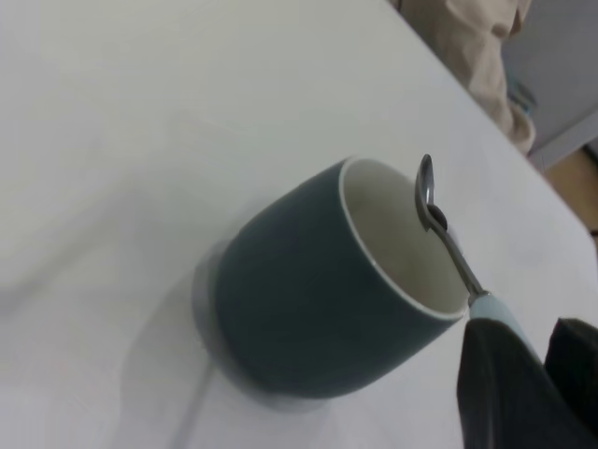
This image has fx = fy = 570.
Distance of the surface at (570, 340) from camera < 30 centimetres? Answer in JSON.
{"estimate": true}
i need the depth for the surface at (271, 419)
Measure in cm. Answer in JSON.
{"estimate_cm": 24.8}
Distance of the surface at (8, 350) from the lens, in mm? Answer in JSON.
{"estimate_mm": 193}
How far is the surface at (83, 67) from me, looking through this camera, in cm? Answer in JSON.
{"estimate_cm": 28.6}
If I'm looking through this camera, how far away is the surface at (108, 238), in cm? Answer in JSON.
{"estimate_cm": 24.1}
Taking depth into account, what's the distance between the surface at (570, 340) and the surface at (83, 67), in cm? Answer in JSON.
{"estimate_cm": 25.8}
